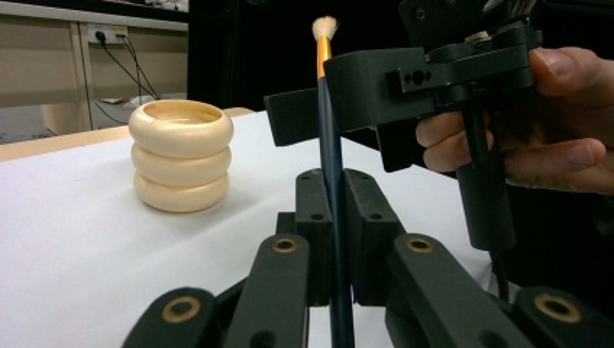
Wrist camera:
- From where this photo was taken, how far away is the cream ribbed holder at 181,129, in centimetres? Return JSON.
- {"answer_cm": 29}
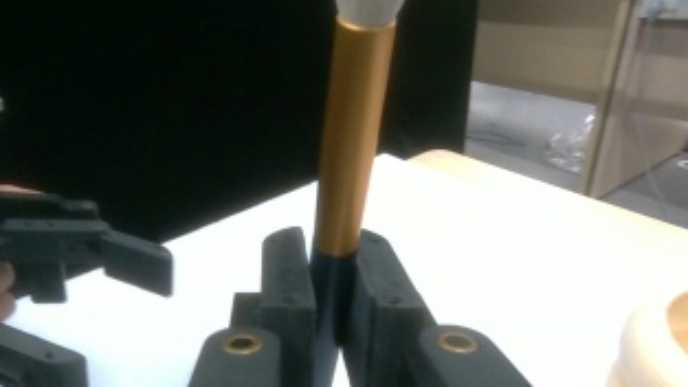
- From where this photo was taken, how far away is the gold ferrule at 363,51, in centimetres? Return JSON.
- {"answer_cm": 7}
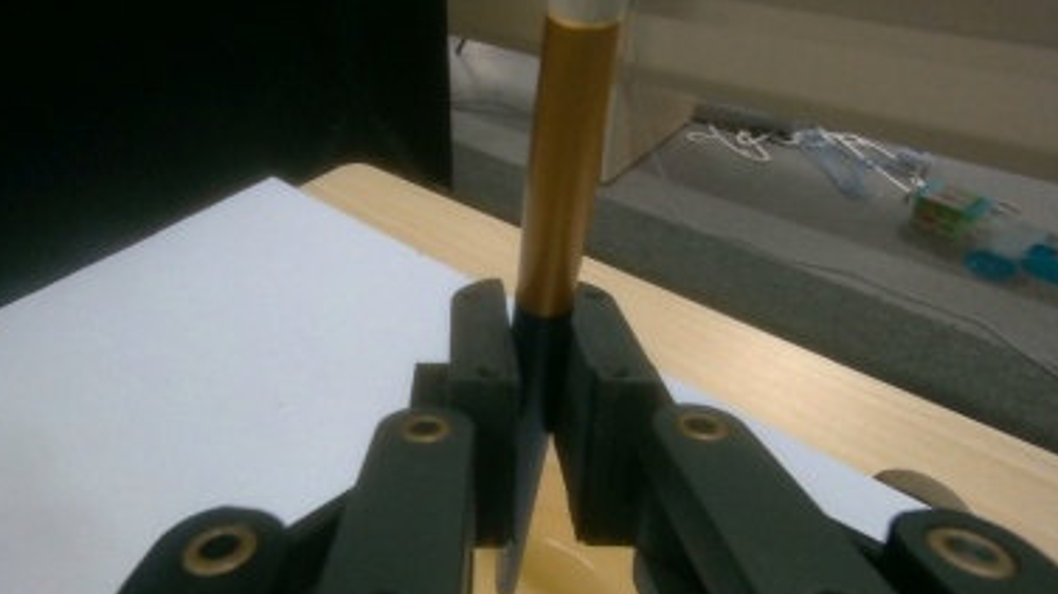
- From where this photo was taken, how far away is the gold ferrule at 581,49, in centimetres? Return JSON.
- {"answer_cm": 7}
